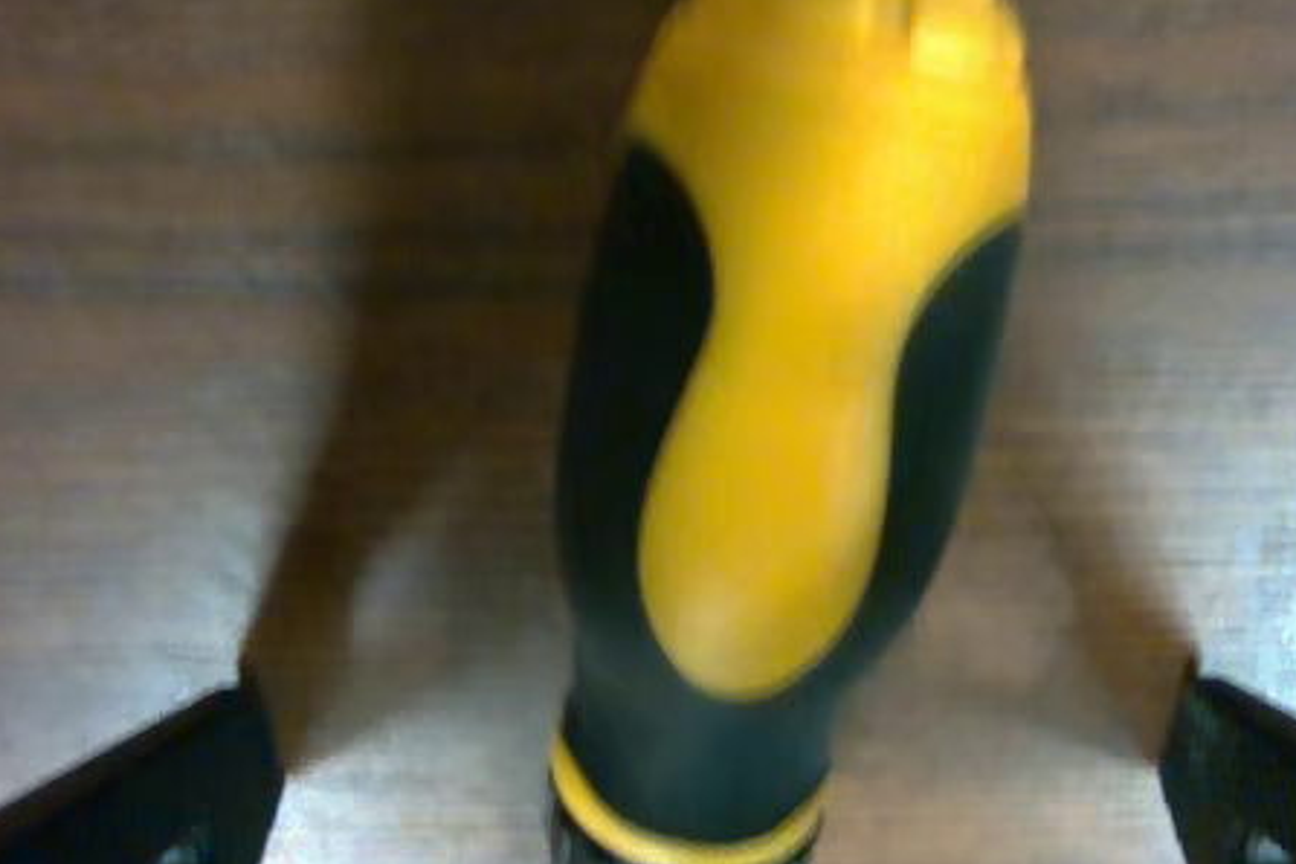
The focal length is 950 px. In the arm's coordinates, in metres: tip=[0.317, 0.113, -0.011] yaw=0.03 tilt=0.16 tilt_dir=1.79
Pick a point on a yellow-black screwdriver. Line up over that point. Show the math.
Yellow-black screwdriver: pixel (804, 253)
Going straight down, the gripper lands at: (719, 732)
Error right in the picture ≈ 0.005 m
Error up in the picture ≈ 0.053 m
Picture right, in the arm's axes = (cos(yaw), sin(yaw)) = (cos(0.03), sin(0.03)) = (1.000, 0.030)
Picture up, in the arm's axes = (-sin(yaw), cos(yaw)) = (-0.030, 1.000)
Move = error right · picture right + error up · picture up = 0.005 · (1.000, 0.030) + 0.053 · (-0.030, 1.000) = (0.003, 0.053) m
New position = tip + move = (0.317, 0.113) + (0.003, 0.053) = (0.320, 0.166) m
Length of the move = √(0.003² + 0.053²) = 0.053 m
Already lined up (within 0.02 m)? 0.053 ≥ 0.02, so no
